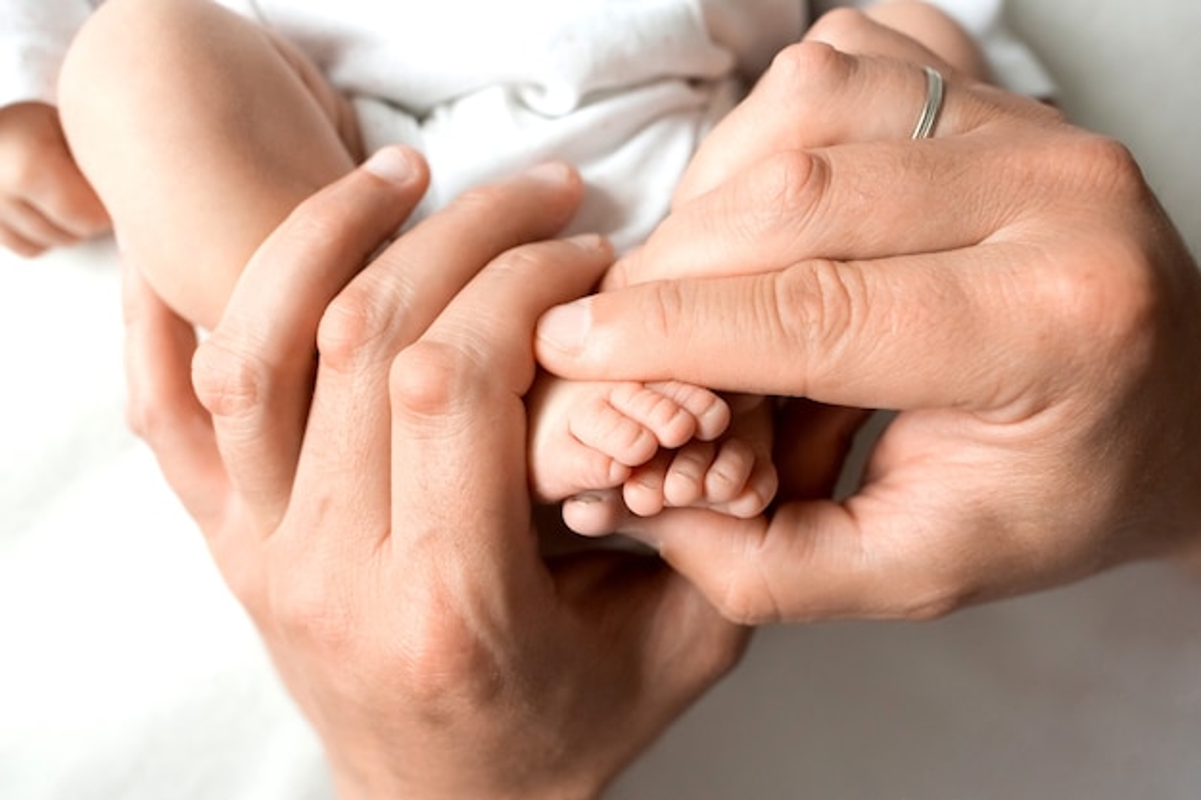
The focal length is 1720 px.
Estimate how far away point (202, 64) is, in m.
0.381
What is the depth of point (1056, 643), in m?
0.444
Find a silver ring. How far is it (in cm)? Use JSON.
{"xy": [929, 106], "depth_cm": 35.1}
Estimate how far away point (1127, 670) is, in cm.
44.6
